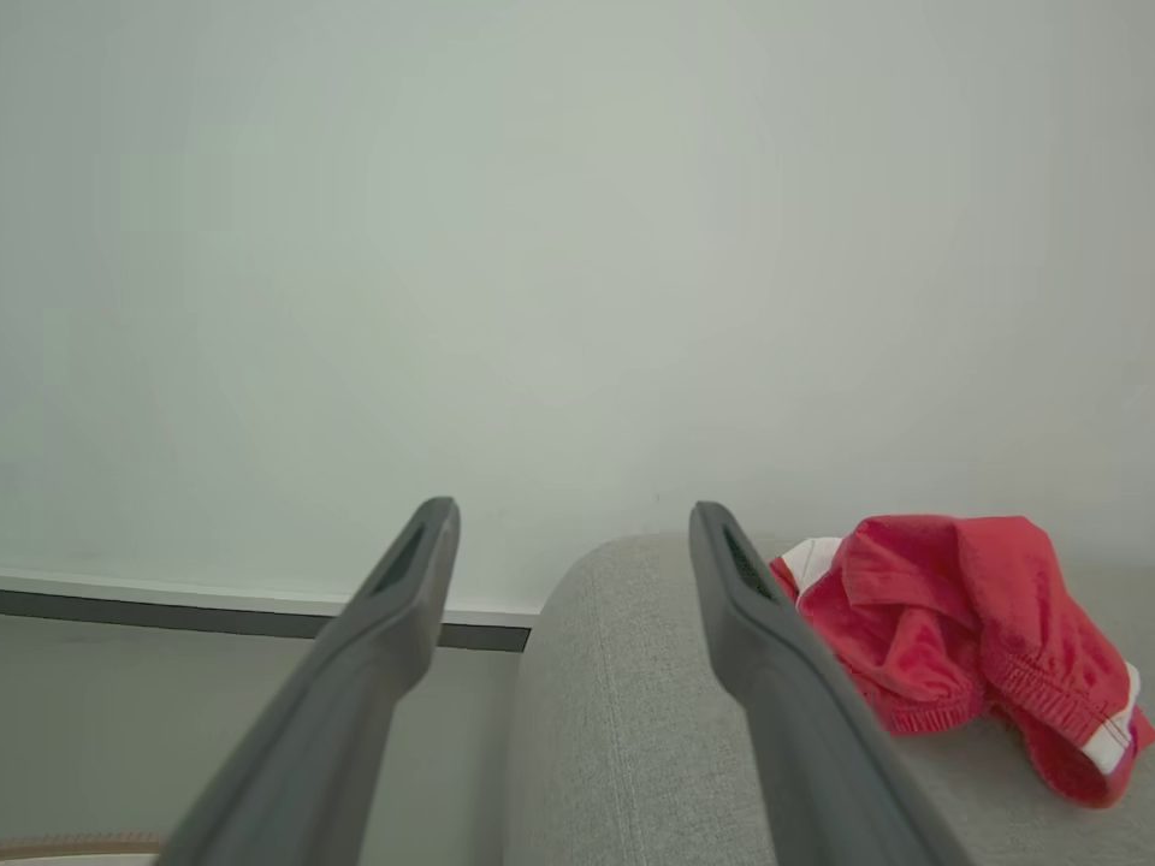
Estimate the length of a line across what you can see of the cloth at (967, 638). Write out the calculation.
Physical span ≈ 15.0 cm
Opposite edges: (885, 518), (1080, 804)
Span in the image = sqrt((1080 - 885)^2 + (804 - 518)^2) = 346 px
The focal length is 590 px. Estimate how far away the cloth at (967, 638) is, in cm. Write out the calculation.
Distance from the camera = focal length * physical span / span in the image = 590 * 15.0 / 346 = 25.6 cm
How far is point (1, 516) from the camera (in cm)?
67.1
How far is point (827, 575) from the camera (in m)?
0.33
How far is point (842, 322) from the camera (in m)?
0.64
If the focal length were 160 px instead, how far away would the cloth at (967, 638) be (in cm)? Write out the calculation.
Distance from the camera = focal length * physical span / span in the image = 160 * 15.0 / 346 = 6.9 cm
